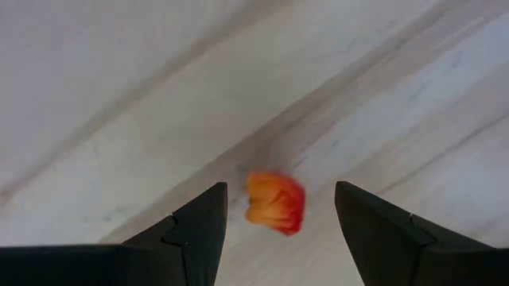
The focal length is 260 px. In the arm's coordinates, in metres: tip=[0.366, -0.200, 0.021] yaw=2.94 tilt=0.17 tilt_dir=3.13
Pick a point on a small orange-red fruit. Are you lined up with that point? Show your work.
Small orange-red fruit: pixel (275, 202)
Where the gripper would land: (275, 180)
Offset right in the picture ≈ -0.002 m
Offset up in the picture ≈ -0.007 m
Picture right, in the arm's axes = (cos(yaw), sin(yaw)) = (cos(2.94), sin(2.94)) = (-0.980, 0.200)
Picture up, in the arm's axes = (-sin(yaw), cos(yaw)) = (-0.200, -0.980)
Move = offset right × picture right + offset up × picture up = -0.002 × (-0.980, 0.200) + (-0.007) × (-0.200, -0.980) = (0.003, 0.006) m
New position = tip + move = (0.366, -0.200) + (0.003, 0.006) = (0.369, -0.194) m
Distance to move = √(0.003² + 0.006²) = 0.007 m
Lined up (within 0.02 m)? 0.007 < 0.02, so yes
